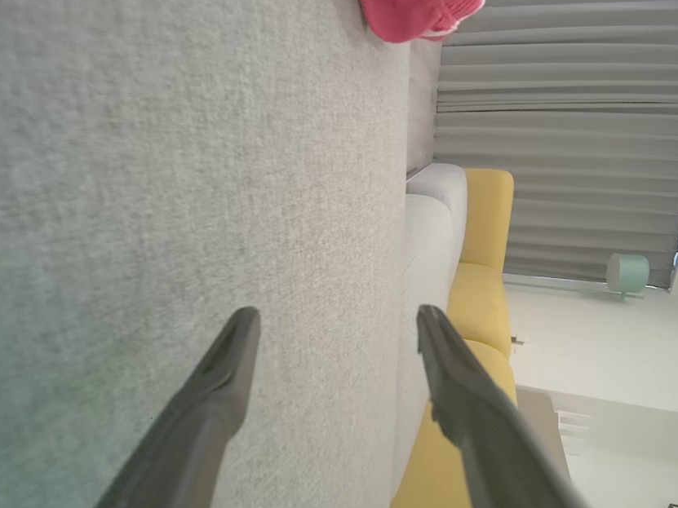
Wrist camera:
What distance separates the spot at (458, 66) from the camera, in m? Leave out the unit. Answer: 3.38
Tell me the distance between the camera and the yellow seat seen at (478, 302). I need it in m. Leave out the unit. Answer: 2.09
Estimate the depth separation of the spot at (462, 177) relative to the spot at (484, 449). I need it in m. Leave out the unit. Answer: 2.31
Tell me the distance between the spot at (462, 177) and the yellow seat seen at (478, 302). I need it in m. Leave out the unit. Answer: 0.75
